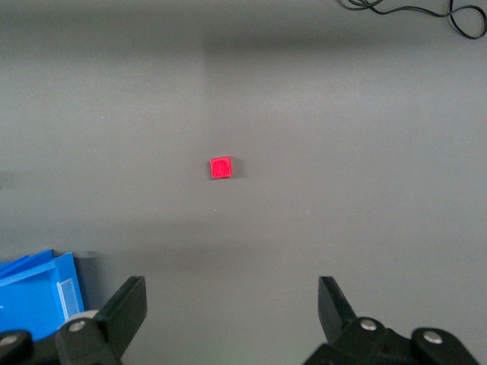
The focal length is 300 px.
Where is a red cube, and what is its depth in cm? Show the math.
Pixel: (221, 165)
Edges: (220, 157), (222, 177)
Size in the image = √((222 − 220)² + (177 − 157)²) = 20 px
True size ≈ 3.8 cm
Distance = focal length × true size / size in the image = 300 × 3.8 / 20 = 57.0 cm
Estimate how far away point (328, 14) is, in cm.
54.0
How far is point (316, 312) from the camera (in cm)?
64.1
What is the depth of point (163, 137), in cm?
59.2
